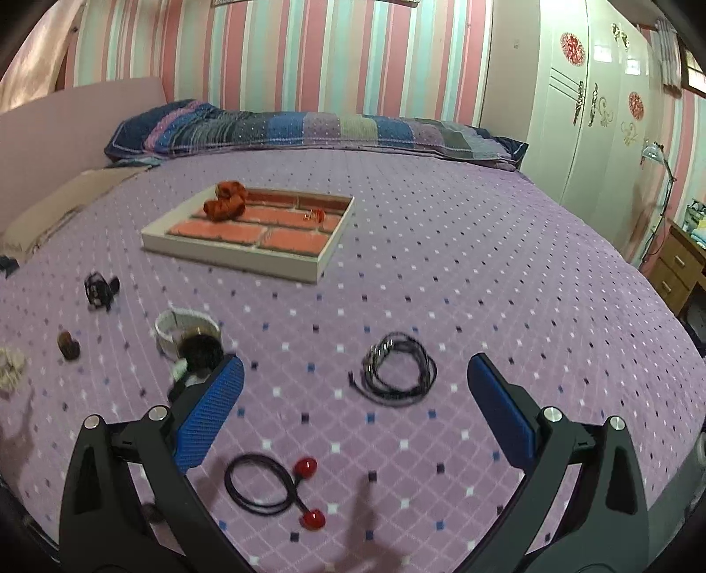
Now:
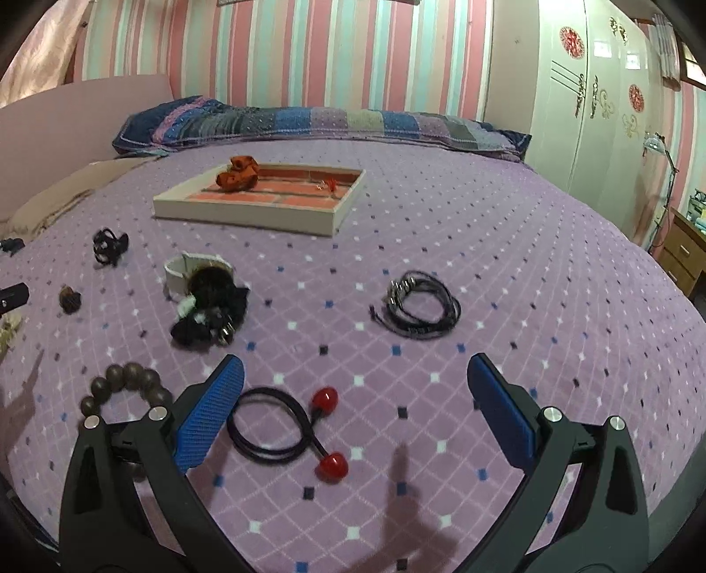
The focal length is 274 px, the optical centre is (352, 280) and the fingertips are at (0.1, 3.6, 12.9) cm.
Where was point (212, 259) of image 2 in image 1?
[200, 317]
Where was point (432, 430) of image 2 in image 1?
[398, 490]
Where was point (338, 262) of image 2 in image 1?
[321, 317]
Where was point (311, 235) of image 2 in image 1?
[296, 281]
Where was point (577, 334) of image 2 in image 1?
[552, 389]
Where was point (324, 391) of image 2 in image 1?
[305, 460]
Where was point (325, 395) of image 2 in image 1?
[306, 463]
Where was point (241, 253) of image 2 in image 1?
[228, 303]
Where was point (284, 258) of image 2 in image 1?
[270, 312]
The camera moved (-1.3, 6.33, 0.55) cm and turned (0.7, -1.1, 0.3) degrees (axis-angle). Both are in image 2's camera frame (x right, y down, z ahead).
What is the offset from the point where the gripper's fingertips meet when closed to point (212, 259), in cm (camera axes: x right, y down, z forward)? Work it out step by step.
Match in image 1: (200, 317)
Lens distortion: too large to triangulate
Depth by eye ≈ 24.6 cm
Right of the camera ≈ -13.9 cm
Down from the camera ≈ -2.1 cm
From the fingertips = (right, down, depth) - fingertips = (-13.9, -2.1, 24.6) - (0.1, 3.6, 12.9) = (-14.0, -5.7, 11.7) cm
Between the fingers? no
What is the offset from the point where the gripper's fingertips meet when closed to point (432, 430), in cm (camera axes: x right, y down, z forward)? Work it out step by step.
Match in image 1: (398, 490)
Lens distortion: too large to triangulate
Depth by eye ≈ 14.7 cm
Right of the camera ≈ 5.0 cm
Down from the camera ≈ 9.4 cm
From the fingertips = (right, down, depth) - fingertips = (5.0, 9.4, 14.7) - (0.1, 3.6, 12.9) = (4.9, 5.8, 1.8) cm
Between the fingers? no
